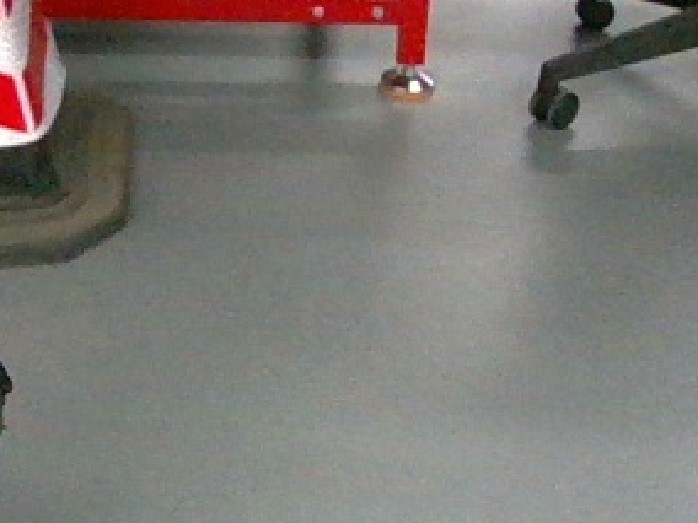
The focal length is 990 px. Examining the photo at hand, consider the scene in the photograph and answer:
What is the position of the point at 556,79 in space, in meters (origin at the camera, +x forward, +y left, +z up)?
(1.300, -0.273, 0.241)

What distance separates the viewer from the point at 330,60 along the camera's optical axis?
4.926 ft

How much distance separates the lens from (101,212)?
1098 millimetres

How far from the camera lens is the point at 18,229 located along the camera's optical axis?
1.064 metres

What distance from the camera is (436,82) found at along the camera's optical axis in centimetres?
144.1

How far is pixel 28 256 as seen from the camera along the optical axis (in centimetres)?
105.9

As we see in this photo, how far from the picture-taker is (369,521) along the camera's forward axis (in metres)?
0.822

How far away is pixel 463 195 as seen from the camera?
1.202 m

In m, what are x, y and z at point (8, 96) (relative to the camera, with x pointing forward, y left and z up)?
(1.036, 0.368, 0.177)

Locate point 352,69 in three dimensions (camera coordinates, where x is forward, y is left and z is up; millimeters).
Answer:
(1471, -4, 290)

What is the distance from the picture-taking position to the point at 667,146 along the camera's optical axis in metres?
1.311

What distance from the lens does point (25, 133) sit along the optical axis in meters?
1.060

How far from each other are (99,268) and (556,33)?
89.8cm
